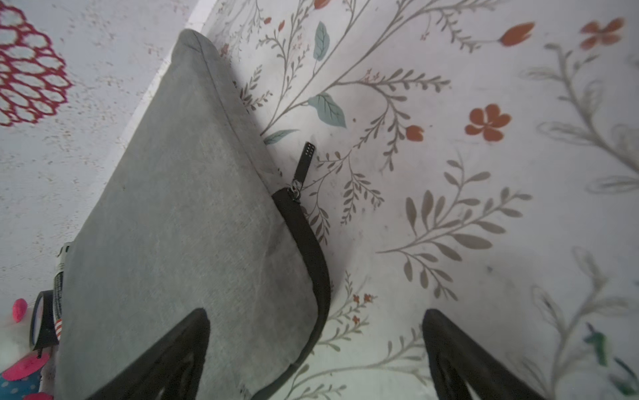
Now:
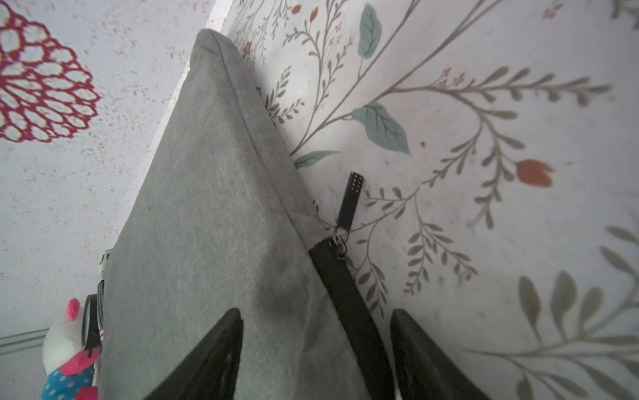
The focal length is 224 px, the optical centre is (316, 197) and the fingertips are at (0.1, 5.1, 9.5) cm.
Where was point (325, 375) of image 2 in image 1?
[281, 268]
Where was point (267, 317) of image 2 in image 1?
[238, 245]
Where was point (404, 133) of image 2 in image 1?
[342, 113]
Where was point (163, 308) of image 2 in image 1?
[139, 272]
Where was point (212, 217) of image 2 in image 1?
[192, 181]
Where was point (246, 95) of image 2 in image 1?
[223, 85]
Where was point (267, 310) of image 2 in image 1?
[238, 240]
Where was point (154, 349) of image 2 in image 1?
[127, 313]
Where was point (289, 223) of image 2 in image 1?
[257, 176]
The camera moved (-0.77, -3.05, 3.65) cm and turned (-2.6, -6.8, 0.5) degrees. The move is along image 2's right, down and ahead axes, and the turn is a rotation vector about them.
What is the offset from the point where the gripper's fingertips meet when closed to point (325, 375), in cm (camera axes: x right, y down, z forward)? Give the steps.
Match in image 1: (281, 268)
Lens distortion: small
With the camera's turn undone = (281, 268) rotated by (2.6, 6.8, -0.5) degrees = (309, 256)
Disparity in y = 256 - 375 = -119 px
Pixels from centre = 256 - 197 = 59 px
Depth = (focal length * move down - pixels from centre * move ahead) / disparity = (224 * (-3.05) - 59 * 3.65) / (-119) = (-683.2 - 215.35) / (-119) = -898.55 / (-119) = 7.6 cm
Right of the camera ≈ 0.3 cm
Down from the camera ≈ 5.6 cm
From the fingertips = (right, down, depth) - fingertips = (0.3, 5.6, 7.6) - (0.1, 5.1, 9.5) = (0.2, 0.5, -1.9) cm
Between the fingers? yes
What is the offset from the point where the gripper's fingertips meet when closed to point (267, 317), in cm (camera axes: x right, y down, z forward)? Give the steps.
Match in image 1: (238, 245)
Lens distortion: small
With the camera's turn undone = (238, 245) rotated by (2.6, 6.8, -0.5) degrees = (268, 234)
Disparity in y = 234 - 317 = -83 px
Pixels from centre = 234 - 197 = 37 px
Depth = (focal length * move down - pixels from centre * move ahead) / disparity = (224 * (-3.05) - 37 * 3.65) / (-83) = (-683.2 - 135.05) / (-83) = -818.25 / (-83) = 9.9 cm
Right of the camera ≈ -2.2 cm
Down from the camera ≈ 4.9 cm
From the fingertips = (right, down, depth) - fingertips = (-2.2, 4.9, 9.9) - (0.1, 5.1, 9.5) = (-2.3, -0.2, 0.4) cm
Between the fingers? maybe
